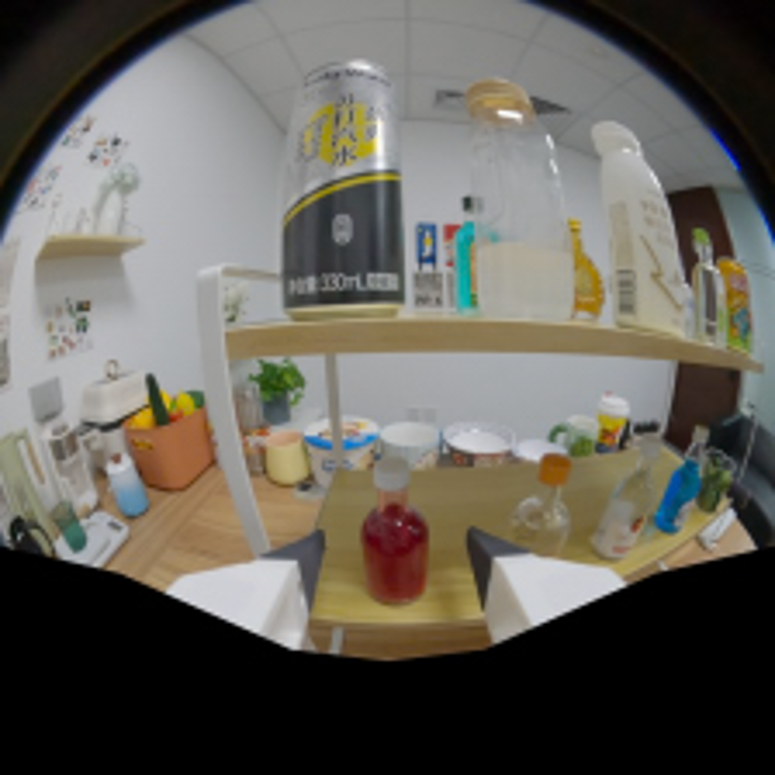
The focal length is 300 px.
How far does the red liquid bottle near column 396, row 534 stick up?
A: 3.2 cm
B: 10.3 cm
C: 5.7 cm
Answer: B: 10.3 cm
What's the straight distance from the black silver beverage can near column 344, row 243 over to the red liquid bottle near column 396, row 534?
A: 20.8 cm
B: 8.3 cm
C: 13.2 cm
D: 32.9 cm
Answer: C: 13.2 cm
